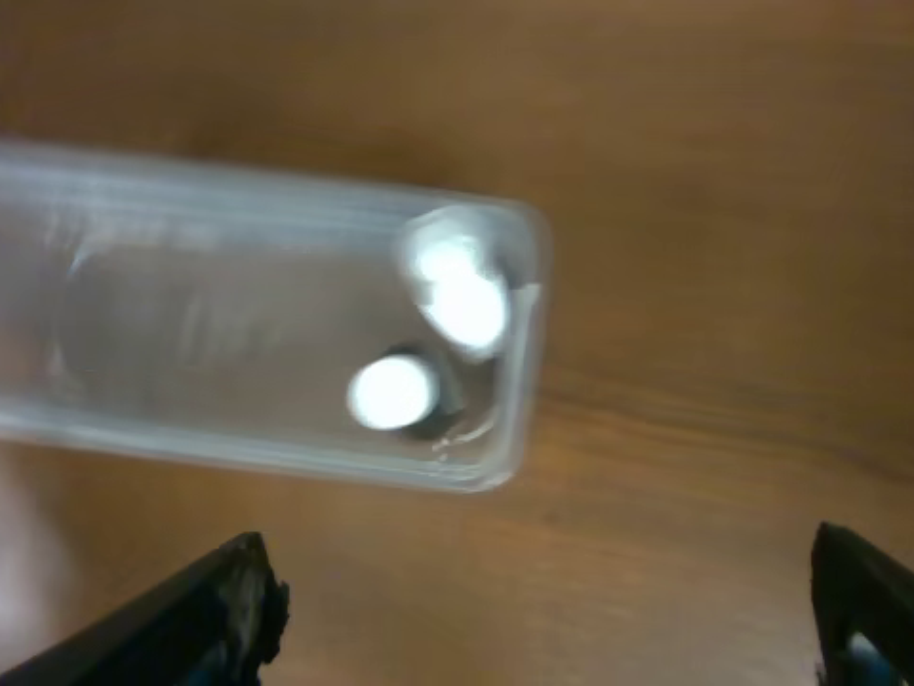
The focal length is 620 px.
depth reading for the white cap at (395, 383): 11 in.
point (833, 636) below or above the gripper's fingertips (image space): Below.
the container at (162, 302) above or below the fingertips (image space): Above.
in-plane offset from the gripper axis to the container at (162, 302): Left 9 in, then down 3 in.
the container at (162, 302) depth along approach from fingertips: 11 in.
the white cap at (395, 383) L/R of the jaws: Left.
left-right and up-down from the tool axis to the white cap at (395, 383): Left 2 in, then down 2 in.
